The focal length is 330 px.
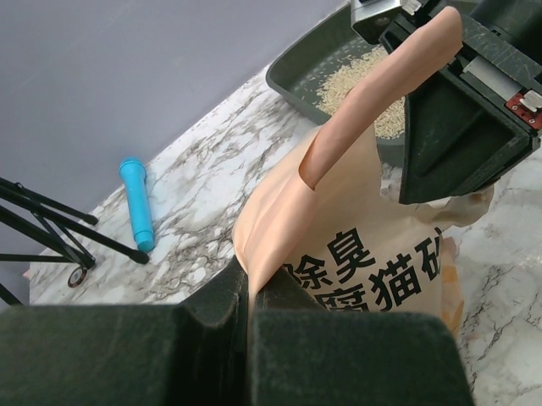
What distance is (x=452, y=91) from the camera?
180 mm

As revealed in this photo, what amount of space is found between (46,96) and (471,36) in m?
0.64

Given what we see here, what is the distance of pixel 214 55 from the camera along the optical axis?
669 mm

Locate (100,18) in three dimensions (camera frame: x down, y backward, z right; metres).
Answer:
(-0.314, -0.544, -0.287)

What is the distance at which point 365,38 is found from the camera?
0.25 m

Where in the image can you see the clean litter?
(351, 80)

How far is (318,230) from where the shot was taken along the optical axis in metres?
0.14

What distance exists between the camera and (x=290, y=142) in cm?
53.2

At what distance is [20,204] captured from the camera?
446 mm

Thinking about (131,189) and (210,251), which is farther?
(131,189)

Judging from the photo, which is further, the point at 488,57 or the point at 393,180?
the point at 393,180

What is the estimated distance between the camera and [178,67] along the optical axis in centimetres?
64.6

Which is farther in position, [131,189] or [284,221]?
[131,189]

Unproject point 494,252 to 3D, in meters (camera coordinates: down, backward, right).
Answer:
(0.043, -0.308, 0.208)

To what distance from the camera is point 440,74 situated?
17.7 cm

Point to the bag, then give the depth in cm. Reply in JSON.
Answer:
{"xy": [364, 237], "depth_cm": 15.1}

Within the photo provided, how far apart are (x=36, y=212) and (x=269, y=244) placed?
461mm

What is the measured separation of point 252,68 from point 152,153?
28.5cm

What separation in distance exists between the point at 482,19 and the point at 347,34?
1.619 feet

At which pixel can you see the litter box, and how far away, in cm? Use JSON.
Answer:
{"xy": [292, 72], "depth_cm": 59.8}
